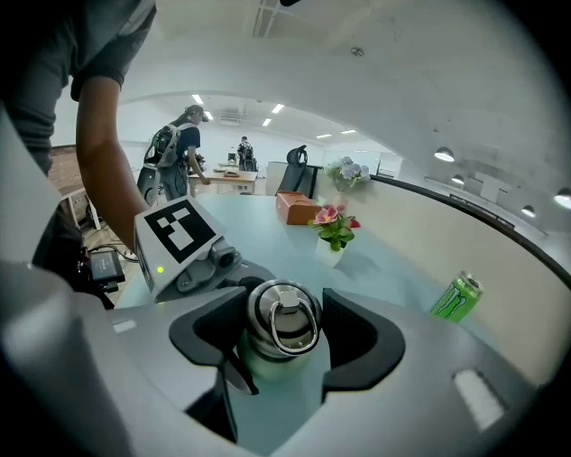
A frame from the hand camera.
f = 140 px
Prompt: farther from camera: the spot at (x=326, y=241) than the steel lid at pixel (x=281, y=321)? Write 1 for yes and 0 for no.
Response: 1

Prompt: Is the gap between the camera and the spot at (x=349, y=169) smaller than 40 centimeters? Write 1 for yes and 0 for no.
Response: 0

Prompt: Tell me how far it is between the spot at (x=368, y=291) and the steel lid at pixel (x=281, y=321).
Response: 278 millimeters

